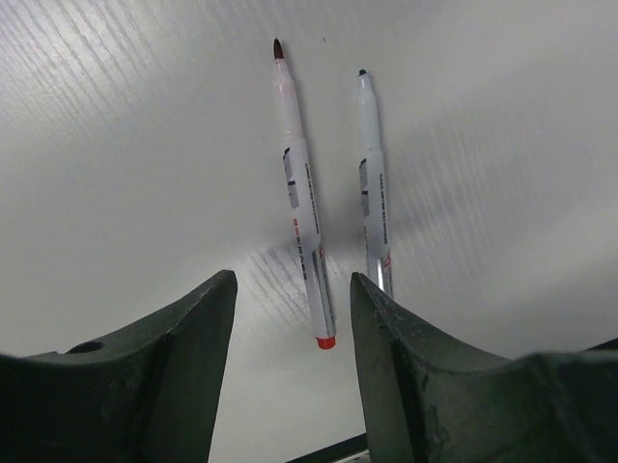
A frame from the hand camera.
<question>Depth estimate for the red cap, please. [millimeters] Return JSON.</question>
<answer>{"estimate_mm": 181}</answer>
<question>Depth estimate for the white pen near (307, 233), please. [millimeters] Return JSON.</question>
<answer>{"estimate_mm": 162}</answer>
